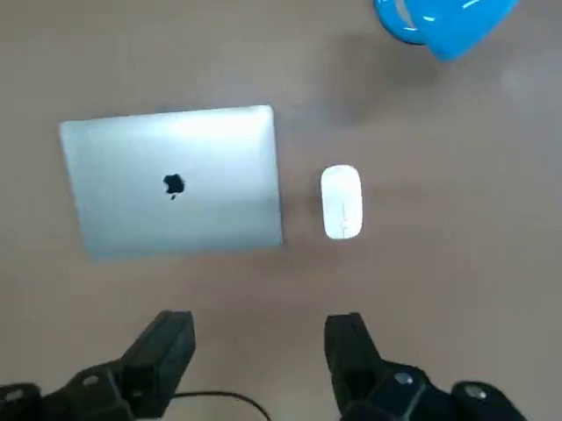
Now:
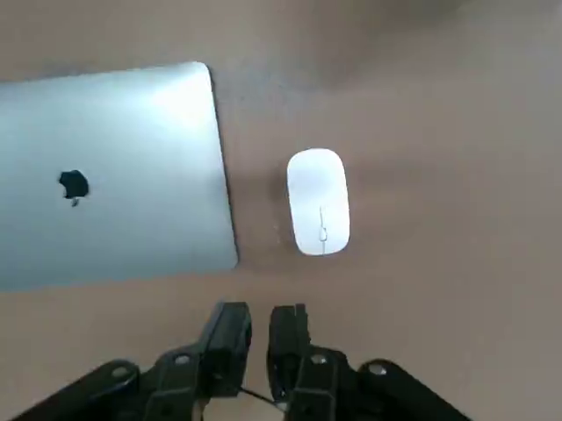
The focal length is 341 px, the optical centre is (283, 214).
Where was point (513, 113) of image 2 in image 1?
[474, 144]
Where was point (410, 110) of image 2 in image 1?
[405, 140]
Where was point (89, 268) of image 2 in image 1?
[177, 244]
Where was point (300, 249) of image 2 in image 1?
[327, 234]
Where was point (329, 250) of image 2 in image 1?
[347, 236]
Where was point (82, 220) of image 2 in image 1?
[177, 209]
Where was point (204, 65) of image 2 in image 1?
[270, 107]
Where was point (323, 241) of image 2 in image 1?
[343, 229]
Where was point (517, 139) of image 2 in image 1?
[478, 161]
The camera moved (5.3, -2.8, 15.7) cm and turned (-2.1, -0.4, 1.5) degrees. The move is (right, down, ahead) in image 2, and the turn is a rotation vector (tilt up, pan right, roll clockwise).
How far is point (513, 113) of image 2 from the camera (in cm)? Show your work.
Match in image 1: (474, 144)
Lens distortion: small
With the camera's turn undone = (474, 144) rotated by (2.1, 0.4, -1.5) degrees = (477, 125)
Shift in x = 477 − 513 = -36 px
Pixels from centre = 477 − 283 = 194 px
Depth = (focal length × move right − pixels from centre × move ahead) ÷ shift = (341 × 5.3 − 194 × 15.7) ÷ (-36) = (1807.3 − 3045.8) ÷ (-36) = -1238.5 ÷ (-36) = 34.4 cm
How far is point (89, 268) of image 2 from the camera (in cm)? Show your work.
Match in image 1: (177, 244)
Lens distortion: small
With the camera's turn undone = (177, 244) rotated by (2.1, 0.4, -1.5) degrees = (181, 234)
Shift in x = 181 − 89 = 92 px
Pixels from centre = 181 − 283 = -102 px
Depth = (focal length × move right − pixels from centre × move ahead) ÷ shift = (341 × 5.3 − (-102) × 15.7) ÷ 92 = (1807.3 − (-1601.4)) ÷ 92 = 3408.7 ÷ 92 = 37.1 cm
